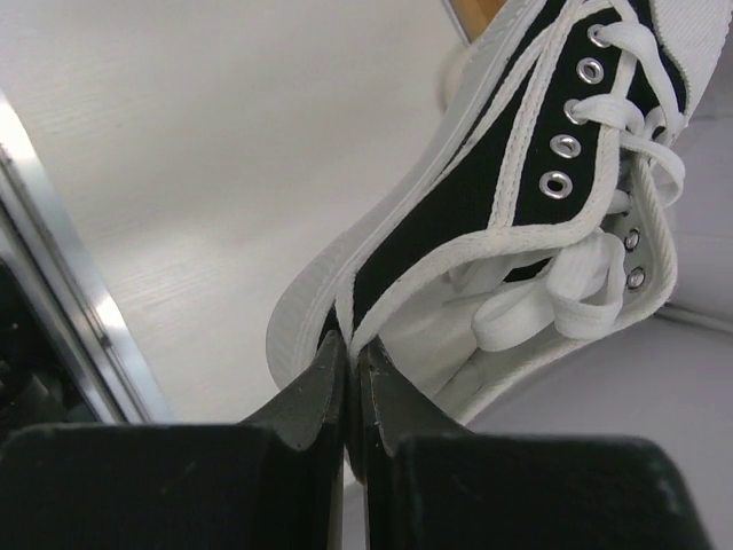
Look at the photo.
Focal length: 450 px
Is point <87, 148> less than 79 cm from the camera?
A) No
B) Yes
-> B
Tell me how far it is between point <731, 315> and point <691, 415>.
A) 10 cm
B) 5 cm
C) 43 cm
D) 21 cm
-> D
distance from camera to point <336, 262>?
A) 112 cm
B) 56 cm
C) 14 cm
D) 28 cm
-> C
